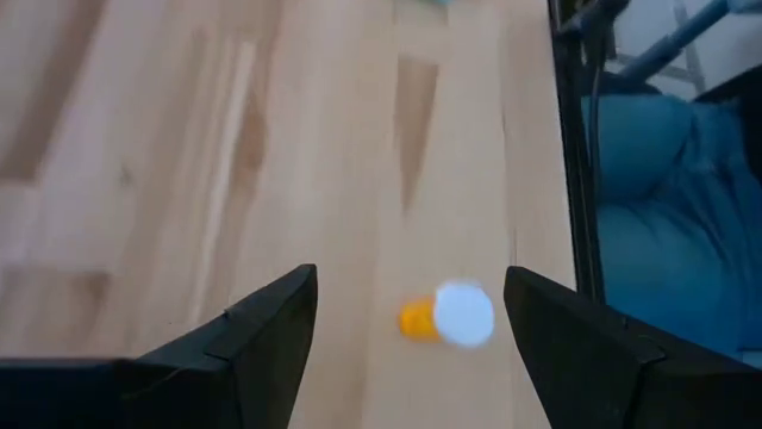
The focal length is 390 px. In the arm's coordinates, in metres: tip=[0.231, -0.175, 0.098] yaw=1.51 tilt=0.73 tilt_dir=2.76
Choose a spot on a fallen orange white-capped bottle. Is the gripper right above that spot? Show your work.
Fallen orange white-capped bottle: at (443, 315)
Going straight down, the gripper lands at: (346, 319)
Gap right in the image ≈ 0.030 m
Gap up in the image ≈ -0.003 m
Image right, in the arm's axes = (cos(yaw), sin(yaw)) = (cos(1.51), sin(1.51)) = (0.061, 0.998)
Image up, in the arm's axes = (-sin(yaw), cos(yaw)) = (-0.998, 0.061)
Move = gap right · image right + gap up · image up = 0.030 · (0.061, 0.998) + (-0.003) · (-0.998, 0.061) = (0.005, 0.030) m
New position = tip + move = (0.231, -0.175) + (0.005, 0.030) = (0.236, -0.145) m
Distance to move = √(0.005² + 0.030²) = 0.030 m
Lined up (within 0.02 m)? 0.030 ≥ 0.02, so no
